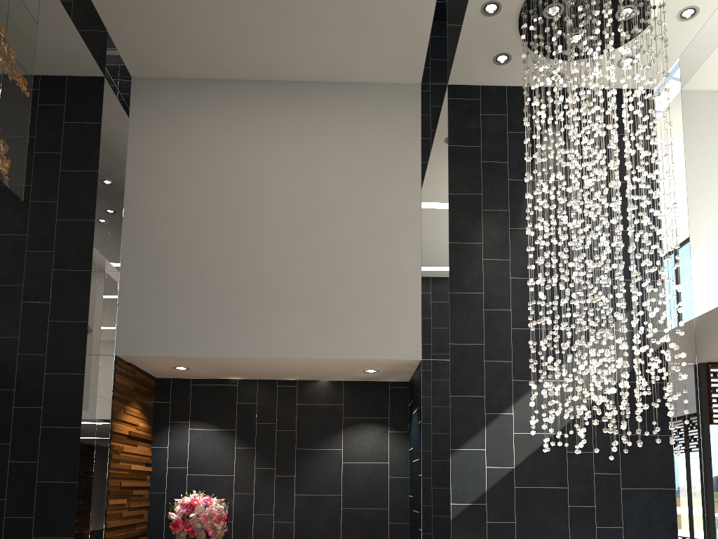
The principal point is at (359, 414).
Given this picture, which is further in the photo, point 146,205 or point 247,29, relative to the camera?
point 146,205

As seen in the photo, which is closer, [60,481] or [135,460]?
[60,481]

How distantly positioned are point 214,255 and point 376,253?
173 centimetres

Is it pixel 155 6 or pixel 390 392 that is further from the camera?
pixel 390 392

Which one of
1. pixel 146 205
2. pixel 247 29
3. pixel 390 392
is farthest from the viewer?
pixel 390 392

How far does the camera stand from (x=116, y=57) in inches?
252

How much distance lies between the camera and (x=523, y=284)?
6492 millimetres

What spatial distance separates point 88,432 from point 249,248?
101 inches

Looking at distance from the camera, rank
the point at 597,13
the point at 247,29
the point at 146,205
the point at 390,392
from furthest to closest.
the point at 390,392 > the point at 146,205 > the point at 247,29 > the point at 597,13

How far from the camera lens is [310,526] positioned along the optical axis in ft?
24.3

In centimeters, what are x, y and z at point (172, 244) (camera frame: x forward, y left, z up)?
(647, 200, 182)

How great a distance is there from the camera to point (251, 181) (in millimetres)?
6572

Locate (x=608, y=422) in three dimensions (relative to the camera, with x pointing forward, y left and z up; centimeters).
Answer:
(633, -261, -8)

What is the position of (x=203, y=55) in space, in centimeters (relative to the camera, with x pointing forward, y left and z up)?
(635, 163, 377)

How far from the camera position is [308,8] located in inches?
225

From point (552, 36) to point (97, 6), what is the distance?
441 centimetres

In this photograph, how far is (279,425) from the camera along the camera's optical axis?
755 centimetres

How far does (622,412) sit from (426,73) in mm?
4252

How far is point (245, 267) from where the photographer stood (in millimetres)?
6454

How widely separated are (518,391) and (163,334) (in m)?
3.78

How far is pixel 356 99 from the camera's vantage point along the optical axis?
264 inches

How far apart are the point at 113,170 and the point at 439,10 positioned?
3710 millimetres

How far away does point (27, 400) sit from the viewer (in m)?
6.24
